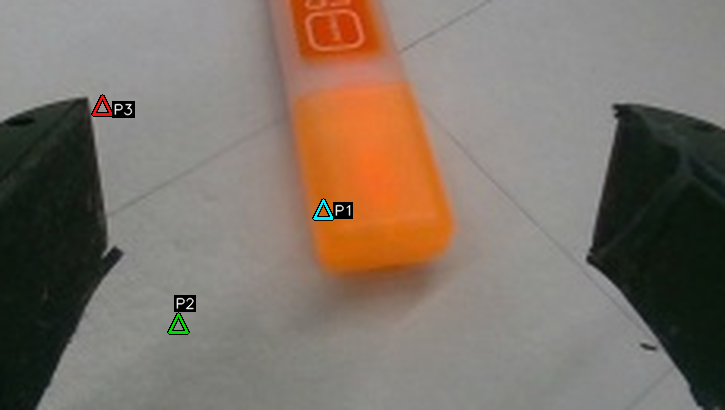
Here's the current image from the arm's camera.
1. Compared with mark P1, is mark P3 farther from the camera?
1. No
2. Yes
2. Yes
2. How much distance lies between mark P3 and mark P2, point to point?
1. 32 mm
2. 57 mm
2. 57 mm
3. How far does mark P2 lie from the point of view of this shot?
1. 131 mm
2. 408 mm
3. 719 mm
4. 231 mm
1. 131 mm
